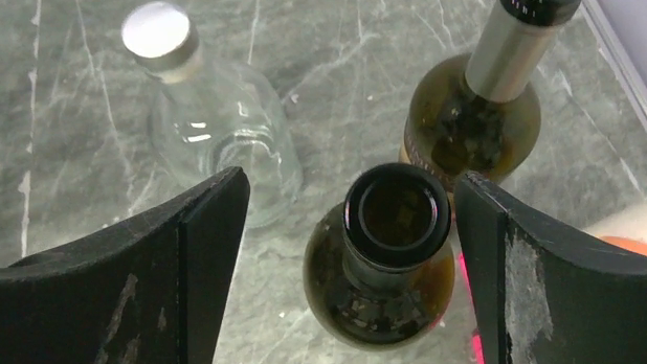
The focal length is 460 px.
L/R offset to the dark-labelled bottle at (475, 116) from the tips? Right: 5.9 centimeters
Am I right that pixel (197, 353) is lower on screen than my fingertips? Yes
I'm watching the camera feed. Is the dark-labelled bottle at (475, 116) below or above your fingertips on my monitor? Above
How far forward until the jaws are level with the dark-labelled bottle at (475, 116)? 6.8 centimeters
